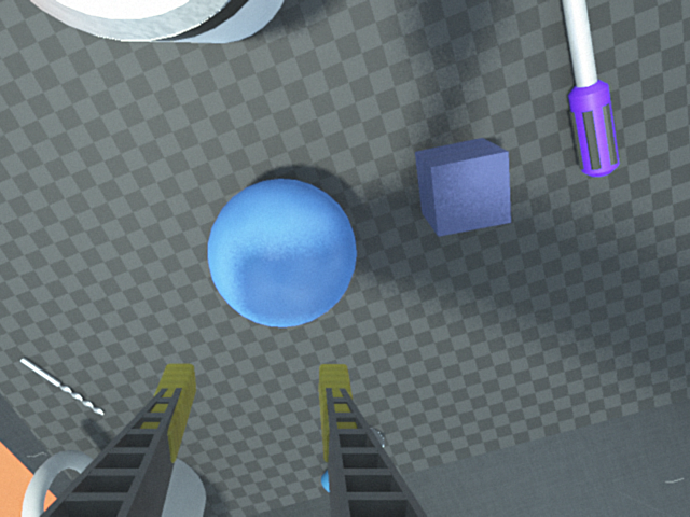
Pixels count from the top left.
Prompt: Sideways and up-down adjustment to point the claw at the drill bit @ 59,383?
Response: Left: 0.132 m, down: 0.099 m.

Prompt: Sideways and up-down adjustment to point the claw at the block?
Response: Right: 0.083 m, up: 0.032 m.

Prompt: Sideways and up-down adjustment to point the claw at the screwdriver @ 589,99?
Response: Right: 0.138 m, up: 0.066 m.

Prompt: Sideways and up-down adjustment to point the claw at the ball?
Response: Right: 0.006 m, up: 0.013 m.

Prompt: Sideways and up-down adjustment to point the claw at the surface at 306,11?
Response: Right: 0.016 m, up: 0.101 m.

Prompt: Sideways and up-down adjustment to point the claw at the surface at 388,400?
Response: Right: 0.068 m, down: 0.112 m.

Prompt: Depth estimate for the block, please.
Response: 0.204 m.

